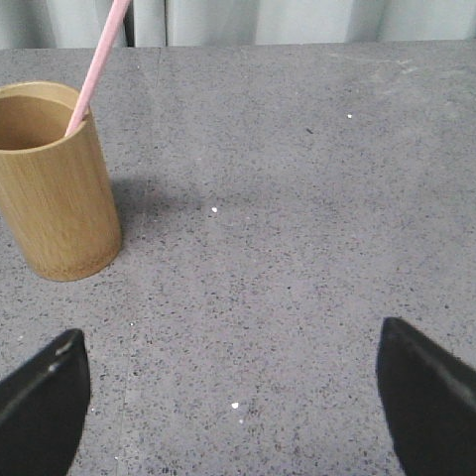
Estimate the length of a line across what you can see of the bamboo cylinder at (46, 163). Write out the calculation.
Physical size ≈ 14.8 cm
Opposite edges: (6, 85), (100, 269)
Size in pixels = sqrt((100 - 6)^2 + (269 - 85)^2) = 207 px
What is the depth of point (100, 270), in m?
0.39
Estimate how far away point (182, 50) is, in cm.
63.1
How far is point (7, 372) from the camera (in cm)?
33.2
